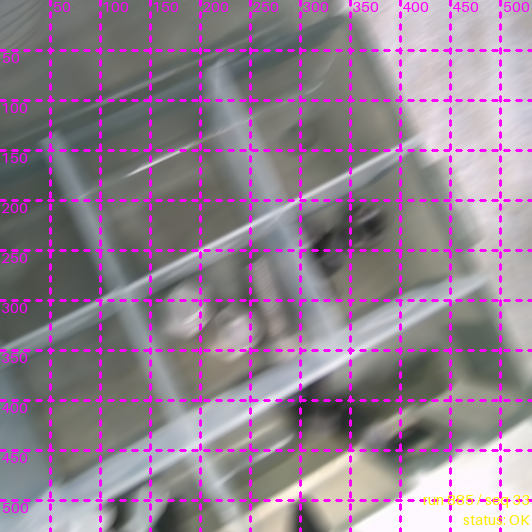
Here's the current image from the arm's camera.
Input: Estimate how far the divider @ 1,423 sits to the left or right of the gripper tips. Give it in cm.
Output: Left: 10.1 cm.
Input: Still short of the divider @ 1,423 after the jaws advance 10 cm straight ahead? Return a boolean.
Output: False
